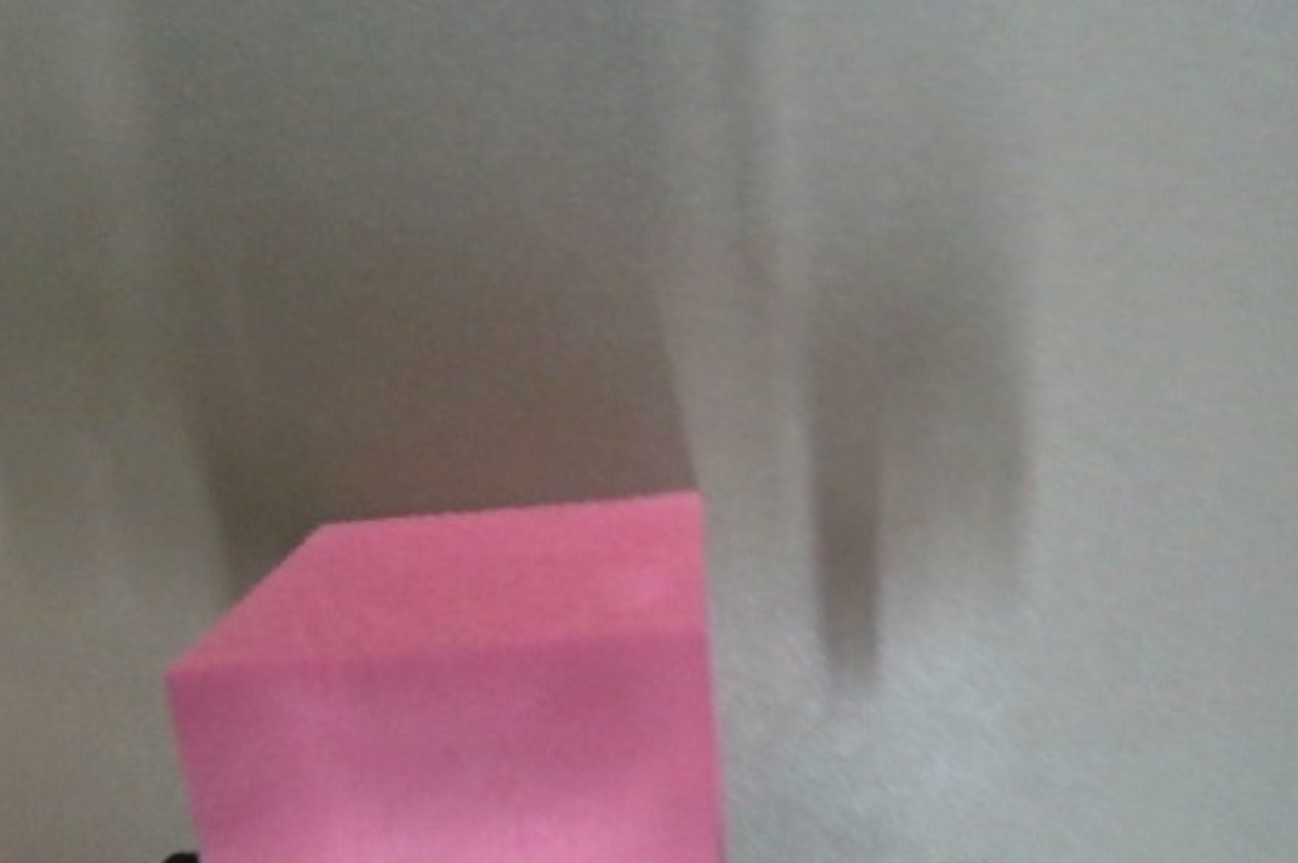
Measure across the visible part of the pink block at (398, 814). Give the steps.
Actual size: about 5.4 cm
Opposite edges: (199, 828), (716, 792)
Size in the image = sqrt((716 - 199)^2 + (828 - 792)^2) = 518 px
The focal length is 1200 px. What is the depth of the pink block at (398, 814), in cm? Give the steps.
Distance from the camera = focal length * actual size / size in the image = 1200 * 5.4 / 518 = 12.5 cm
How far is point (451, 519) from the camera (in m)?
0.183
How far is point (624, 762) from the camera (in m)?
0.123
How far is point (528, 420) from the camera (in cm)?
18.3
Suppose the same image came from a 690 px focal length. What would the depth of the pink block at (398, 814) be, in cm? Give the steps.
Distance from the camera = focal length * actual size / size in the image = 690 * 5.4 / 518 = 7.2 cm
